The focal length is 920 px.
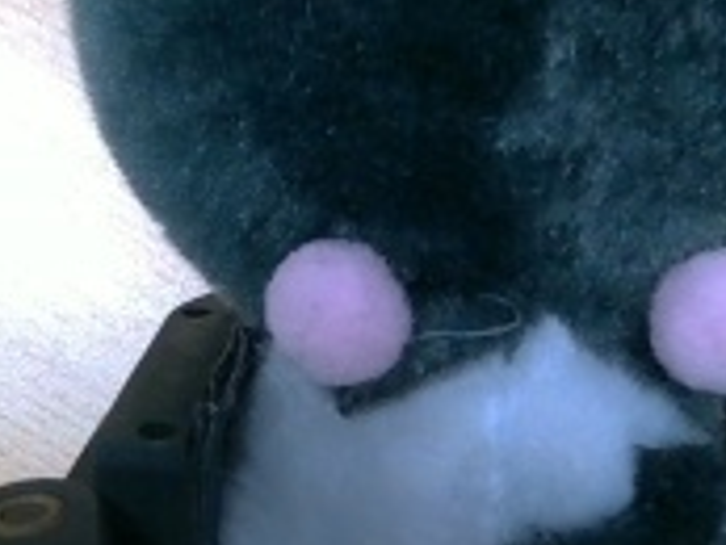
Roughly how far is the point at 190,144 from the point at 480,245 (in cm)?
2.3

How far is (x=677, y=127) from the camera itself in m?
0.064

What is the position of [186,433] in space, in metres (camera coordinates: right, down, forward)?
(-0.015, 0.014, 0.076)

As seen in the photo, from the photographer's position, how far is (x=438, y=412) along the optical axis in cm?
6.6

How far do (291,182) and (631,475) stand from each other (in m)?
0.034

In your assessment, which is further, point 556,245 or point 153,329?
point 153,329

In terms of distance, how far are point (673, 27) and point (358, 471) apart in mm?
39

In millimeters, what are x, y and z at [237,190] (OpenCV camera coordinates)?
(-9, -6, 69)

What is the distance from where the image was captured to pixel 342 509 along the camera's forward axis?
7.0 cm

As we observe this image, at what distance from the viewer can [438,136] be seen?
64 mm

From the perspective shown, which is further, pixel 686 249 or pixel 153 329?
pixel 153 329

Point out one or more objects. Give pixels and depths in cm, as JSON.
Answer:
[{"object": "grey-and-white plush toy", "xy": [501, 203], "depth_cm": 6.4}]

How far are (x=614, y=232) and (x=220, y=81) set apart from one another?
31 mm

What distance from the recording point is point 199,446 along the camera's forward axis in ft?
0.255

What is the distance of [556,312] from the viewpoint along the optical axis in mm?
66

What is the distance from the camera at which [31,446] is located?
16.3cm

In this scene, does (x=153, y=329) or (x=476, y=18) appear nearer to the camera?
(x=476, y=18)

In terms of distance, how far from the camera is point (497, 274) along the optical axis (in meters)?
0.066
